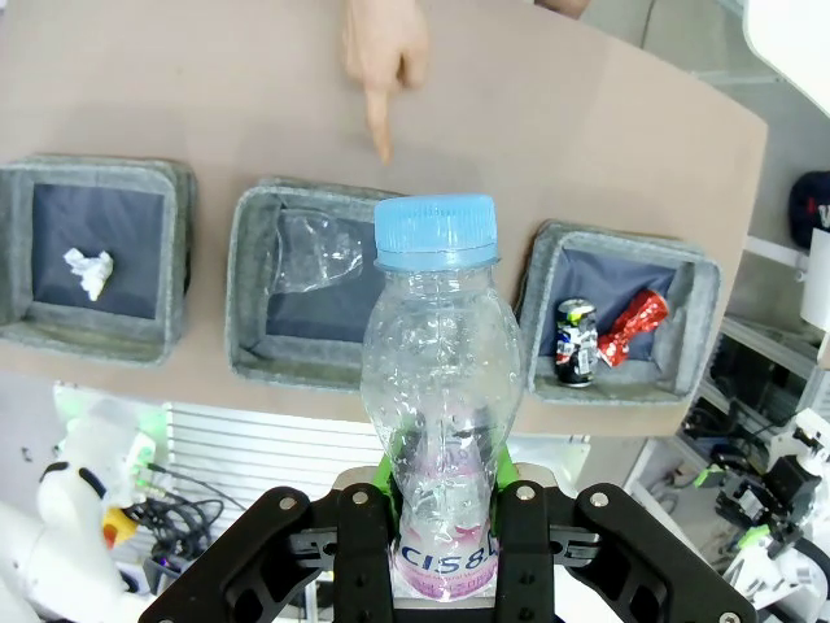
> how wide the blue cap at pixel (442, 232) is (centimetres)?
1.7cm
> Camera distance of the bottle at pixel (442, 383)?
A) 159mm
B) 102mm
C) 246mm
B
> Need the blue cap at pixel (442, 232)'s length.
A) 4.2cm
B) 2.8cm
B
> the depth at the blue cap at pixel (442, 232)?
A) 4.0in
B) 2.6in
A
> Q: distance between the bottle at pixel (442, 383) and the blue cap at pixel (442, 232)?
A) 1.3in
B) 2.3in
A
